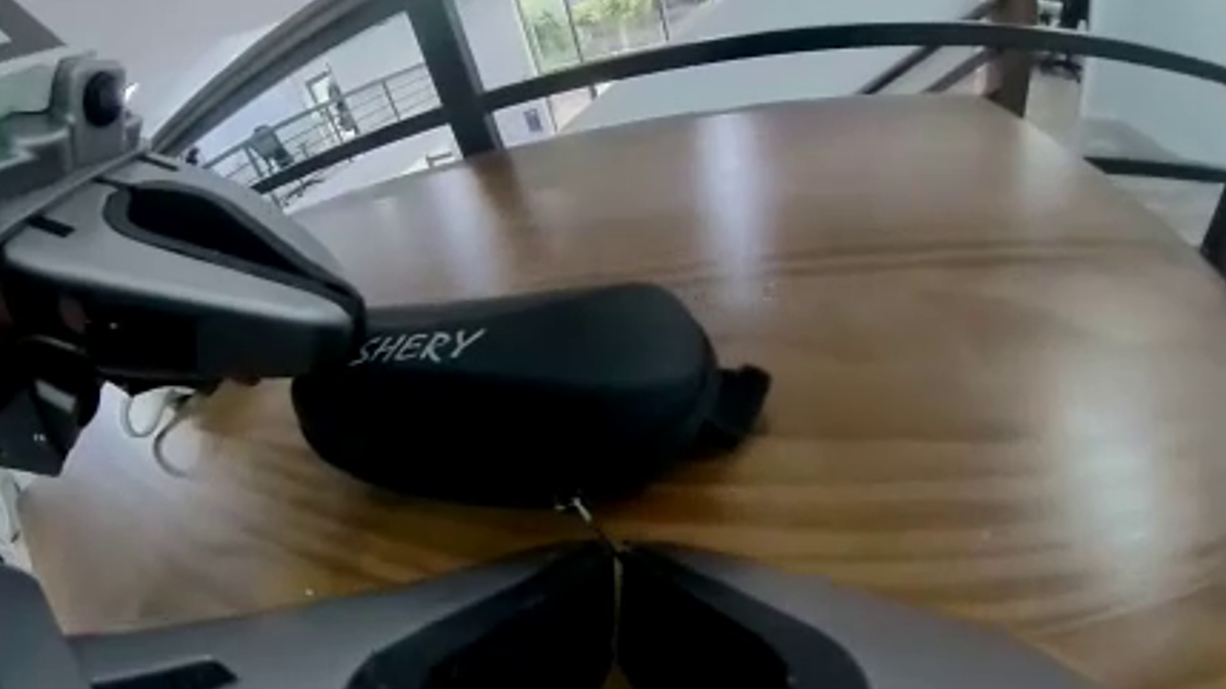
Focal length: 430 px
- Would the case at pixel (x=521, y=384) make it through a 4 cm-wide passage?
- no
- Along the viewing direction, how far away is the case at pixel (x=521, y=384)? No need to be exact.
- About 11 cm.
